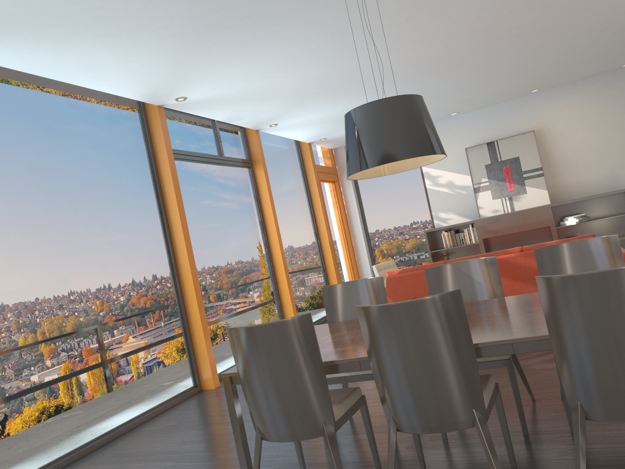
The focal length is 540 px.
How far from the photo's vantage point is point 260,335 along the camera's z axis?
2.49 meters

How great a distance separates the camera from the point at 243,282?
7166 millimetres

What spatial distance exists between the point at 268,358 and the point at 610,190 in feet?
28.3

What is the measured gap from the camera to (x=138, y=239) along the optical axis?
5510mm

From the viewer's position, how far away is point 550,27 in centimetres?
610

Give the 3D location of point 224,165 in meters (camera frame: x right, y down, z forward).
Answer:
(-1.19, -0.87, 7.31)

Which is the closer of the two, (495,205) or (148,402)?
(148,402)

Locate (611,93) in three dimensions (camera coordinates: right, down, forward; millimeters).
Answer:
(5053, -2295, 9135)

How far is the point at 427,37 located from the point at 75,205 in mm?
3827

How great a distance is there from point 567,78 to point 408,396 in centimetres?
832

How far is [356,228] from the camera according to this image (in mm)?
10871

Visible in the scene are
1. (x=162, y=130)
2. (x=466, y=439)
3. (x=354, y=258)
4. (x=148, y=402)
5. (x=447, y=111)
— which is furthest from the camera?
(x=354, y=258)

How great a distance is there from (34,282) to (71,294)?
36 cm

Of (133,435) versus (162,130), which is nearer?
(133,435)

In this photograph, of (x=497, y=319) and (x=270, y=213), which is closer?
(x=497, y=319)

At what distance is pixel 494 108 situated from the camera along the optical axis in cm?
987

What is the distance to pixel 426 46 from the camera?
587cm

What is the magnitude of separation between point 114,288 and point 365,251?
6443 millimetres

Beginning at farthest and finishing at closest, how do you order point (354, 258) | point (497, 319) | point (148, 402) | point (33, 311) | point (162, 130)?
point (354, 258) > point (162, 130) > point (148, 402) > point (33, 311) > point (497, 319)

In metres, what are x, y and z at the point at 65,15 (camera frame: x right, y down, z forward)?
(-1.68, -1.45, 3.67)

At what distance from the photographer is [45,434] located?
13.6 feet

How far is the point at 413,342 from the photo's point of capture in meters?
2.23

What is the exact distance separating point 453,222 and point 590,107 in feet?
9.93
